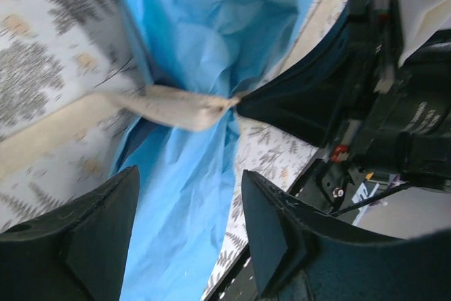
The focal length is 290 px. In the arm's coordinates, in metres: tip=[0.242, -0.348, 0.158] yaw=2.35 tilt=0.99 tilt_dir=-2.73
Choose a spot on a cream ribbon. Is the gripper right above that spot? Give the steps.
Cream ribbon: at (180, 109)
Going straight down, the gripper lands at: (119, 163)
Gap right in the picture ≈ 0.033 m
Gap up in the picture ≈ 0.046 m
Picture right, in the arm's axes = (cos(yaw), sin(yaw)) = (cos(2.35), sin(2.35)) = (-0.703, 0.711)
Picture up, in the arm's axes = (-sin(yaw), cos(yaw)) = (-0.711, -0.703)
Move = gap right * picture right + gap up * picture up = 0.033 * (-0.703, 0.711) + 0.046 * (-0.711, -0.703) = (-0.056, -0.009) m
New position = tip + move = (0.242, -0.348) + (-0.056, -0.009) = (0.186, -0.357) m
Distance to move = sqrt((-0.056)^2 + (-0.009)^2) = 0.057 m
Lined up (within 0.02 m)? 0.057 >= 0.02, so no
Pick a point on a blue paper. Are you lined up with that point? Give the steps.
Blue paper: at (213, 24)
Going straight down, the gripper lands at: (119, 163)
Gap right in the picture ≈ 0.052 m
Gap up in the picture ≈ 0.113 m
Picture right, in the arm's axes = (cos(yaw), sin(yaw)) = (cos(2.35), sin(2.35)) = (-0.703, 0.711)
Picture up, in the arm's axes = (-sin(yaw), cos(yaw)) = (-0.711, -0.703)
Move = gap right * picture right + gap up * picture up = 0.052 * (-0.703, 0.711) + 0.113 * (-0.711, -0.703) = (-0.117, -0.042) m
New position = tip + move = (0.242, -0.348) + (-0.117, -0.042) = (0.125, -0.390) m
Distance to move = sqrt((-0.117)^2 + (-0.042)^2) = 0.124 m
Lined up (within 0.02 m)? 0.124 >= 0.02, so no
